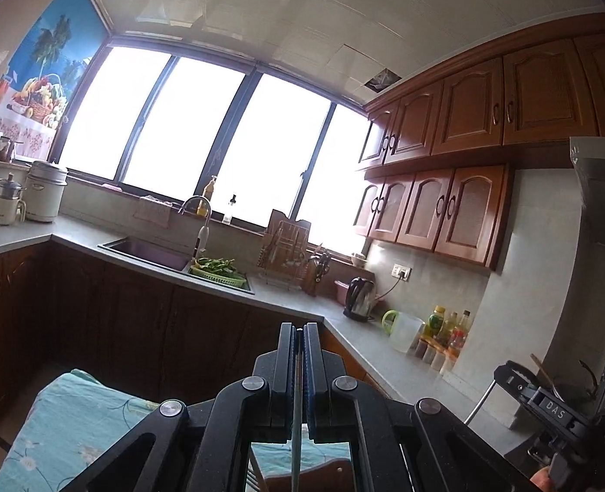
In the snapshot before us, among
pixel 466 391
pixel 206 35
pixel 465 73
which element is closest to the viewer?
pixel 466 391

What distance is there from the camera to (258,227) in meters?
1.87

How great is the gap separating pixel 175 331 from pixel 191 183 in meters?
1.08

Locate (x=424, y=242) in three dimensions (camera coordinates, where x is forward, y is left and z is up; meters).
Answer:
(1.293, -0.620, 0.021)

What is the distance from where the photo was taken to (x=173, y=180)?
5.487ft

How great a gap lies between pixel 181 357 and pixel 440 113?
172.5 centimetres

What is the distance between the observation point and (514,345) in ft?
2.35

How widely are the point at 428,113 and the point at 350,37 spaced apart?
64.3cm

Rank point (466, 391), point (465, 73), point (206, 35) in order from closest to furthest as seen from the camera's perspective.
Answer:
point (466, 391) → point (465, 73) → point (206, 35)

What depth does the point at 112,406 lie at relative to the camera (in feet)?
0.99

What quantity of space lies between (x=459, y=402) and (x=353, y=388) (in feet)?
2.93

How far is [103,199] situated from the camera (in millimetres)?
1423

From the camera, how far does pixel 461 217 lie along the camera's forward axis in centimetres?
112.0

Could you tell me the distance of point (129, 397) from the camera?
0.34m

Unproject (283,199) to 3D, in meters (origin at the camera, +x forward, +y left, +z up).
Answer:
(1.972, 0.136, 0.339)

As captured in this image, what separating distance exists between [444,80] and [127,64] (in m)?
2.33

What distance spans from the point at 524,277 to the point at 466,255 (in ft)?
0.99

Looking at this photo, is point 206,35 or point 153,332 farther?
point 206,35

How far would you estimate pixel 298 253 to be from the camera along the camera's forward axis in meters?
1.67

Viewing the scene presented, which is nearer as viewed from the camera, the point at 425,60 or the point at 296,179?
the point at 425,60

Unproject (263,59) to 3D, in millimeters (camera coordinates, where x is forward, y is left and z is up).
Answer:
(1653, 272, 1373)

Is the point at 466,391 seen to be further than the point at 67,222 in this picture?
No

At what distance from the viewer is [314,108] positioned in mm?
1984
